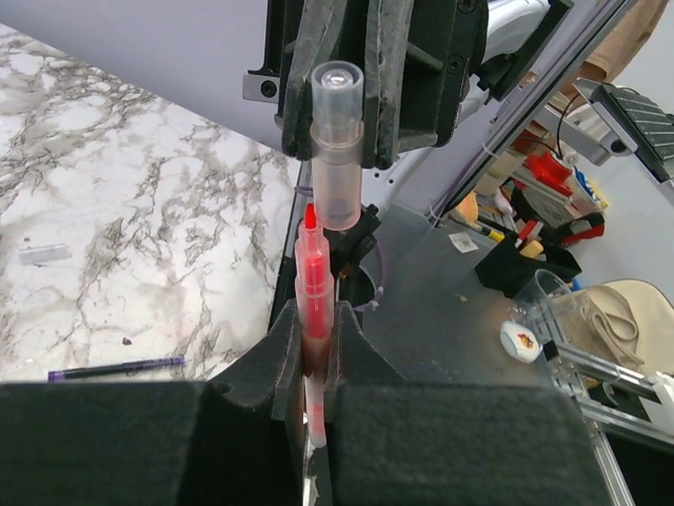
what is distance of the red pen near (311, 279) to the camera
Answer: 9.7 cm
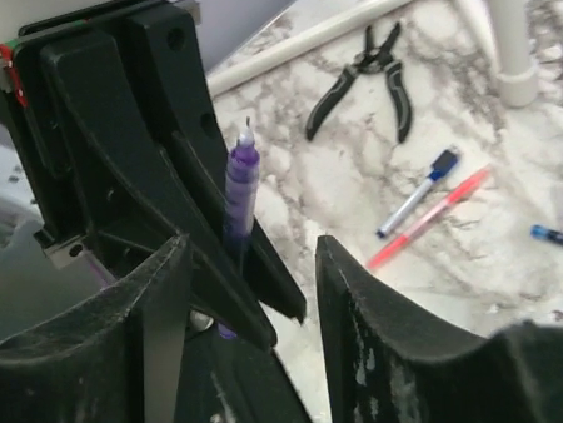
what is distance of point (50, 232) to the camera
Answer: 19.8 cm
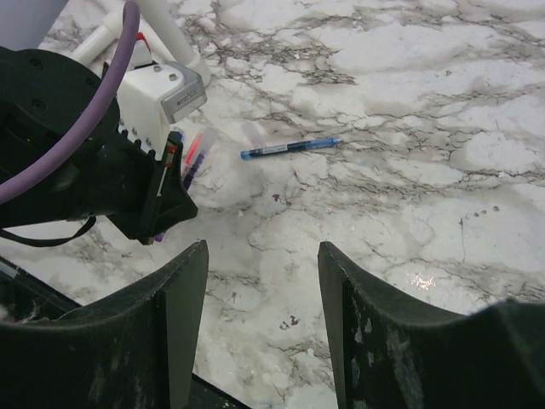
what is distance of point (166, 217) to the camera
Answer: 33.8 cm
